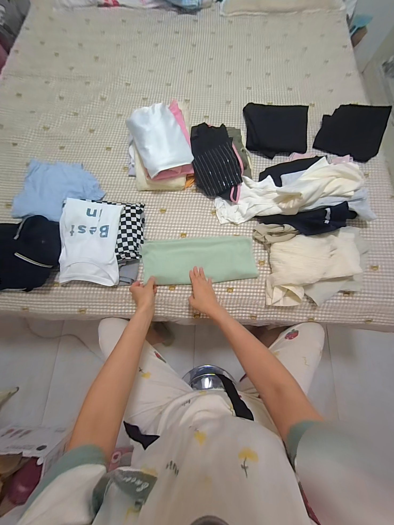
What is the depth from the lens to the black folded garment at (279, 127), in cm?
83.2
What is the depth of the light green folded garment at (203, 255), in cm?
66.5
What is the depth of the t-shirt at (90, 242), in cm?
64.3
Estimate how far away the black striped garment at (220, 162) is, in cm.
75.3
